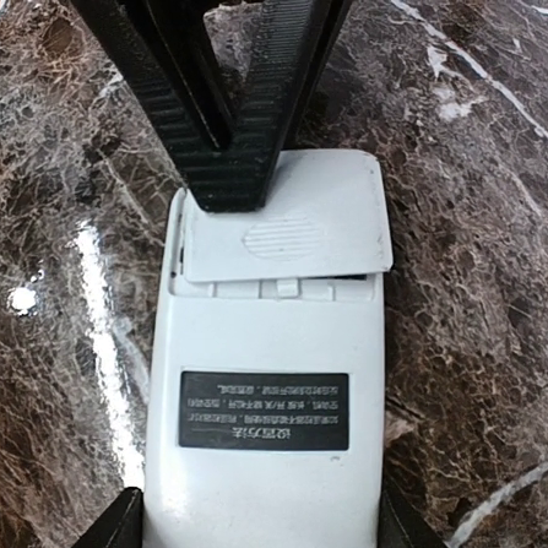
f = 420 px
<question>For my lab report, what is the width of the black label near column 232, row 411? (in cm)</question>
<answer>1.6 cm</answer>
